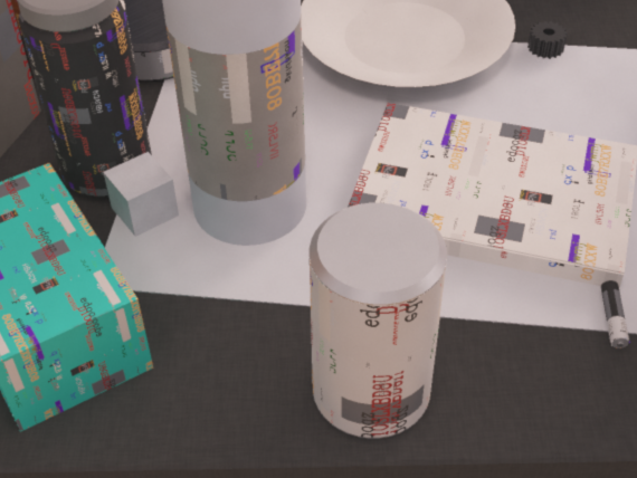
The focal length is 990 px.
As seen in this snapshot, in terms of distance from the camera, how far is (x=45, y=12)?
565 millimetres

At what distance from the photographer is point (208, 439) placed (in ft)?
1.781

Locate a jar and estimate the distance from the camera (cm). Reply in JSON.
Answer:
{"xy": [84, 77], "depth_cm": 59.4}

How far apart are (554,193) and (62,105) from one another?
0.318 metres

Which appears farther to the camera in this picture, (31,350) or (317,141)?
(317,141)

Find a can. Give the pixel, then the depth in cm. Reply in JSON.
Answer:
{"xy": [374, 316], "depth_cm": 46.1}

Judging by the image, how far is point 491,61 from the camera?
0.737 m

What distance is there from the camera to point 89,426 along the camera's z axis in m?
0.549

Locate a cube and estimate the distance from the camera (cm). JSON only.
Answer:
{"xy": [141, 193], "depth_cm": 62.7}

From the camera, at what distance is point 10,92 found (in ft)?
2.276

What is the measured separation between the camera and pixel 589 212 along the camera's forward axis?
2.087 feet

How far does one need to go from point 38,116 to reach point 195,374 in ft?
0.885

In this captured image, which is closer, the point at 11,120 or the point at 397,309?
the point at 397,309

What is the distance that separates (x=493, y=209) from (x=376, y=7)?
25.3 centimetres

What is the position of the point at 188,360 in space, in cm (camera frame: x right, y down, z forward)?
(-7.6, 7.1, 58.0)

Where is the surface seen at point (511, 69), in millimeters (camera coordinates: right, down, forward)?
(147, -129, 763)

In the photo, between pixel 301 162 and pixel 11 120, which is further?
pixel 11 120

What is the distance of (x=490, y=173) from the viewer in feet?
2.173

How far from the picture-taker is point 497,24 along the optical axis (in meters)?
0.777

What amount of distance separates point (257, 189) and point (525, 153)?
0.192 m

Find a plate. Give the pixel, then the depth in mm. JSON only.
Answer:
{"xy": [407, 30], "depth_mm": 792}
